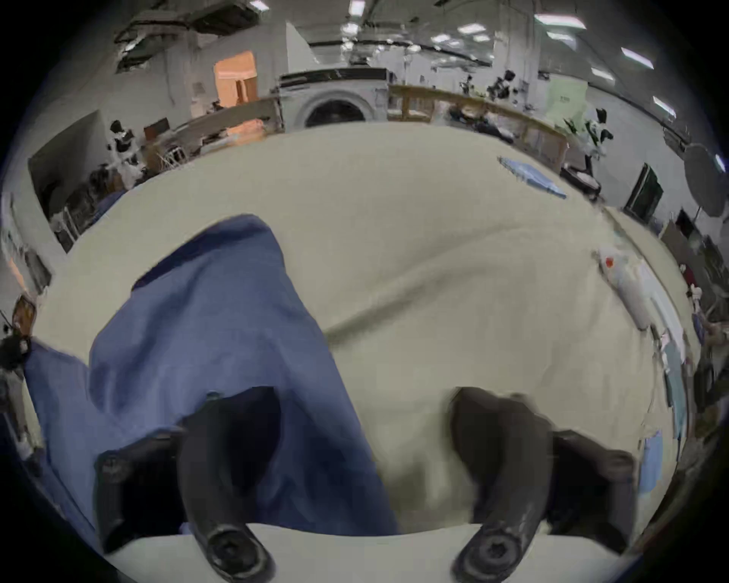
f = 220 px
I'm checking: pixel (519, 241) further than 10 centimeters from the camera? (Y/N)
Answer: Y.
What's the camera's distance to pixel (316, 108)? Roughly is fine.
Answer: About 87 centimeters.
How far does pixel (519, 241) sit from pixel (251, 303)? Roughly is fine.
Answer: About 24 centimeters.
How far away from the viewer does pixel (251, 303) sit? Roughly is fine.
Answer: About 11 centimeters.
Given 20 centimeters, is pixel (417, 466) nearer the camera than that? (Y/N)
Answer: Y.
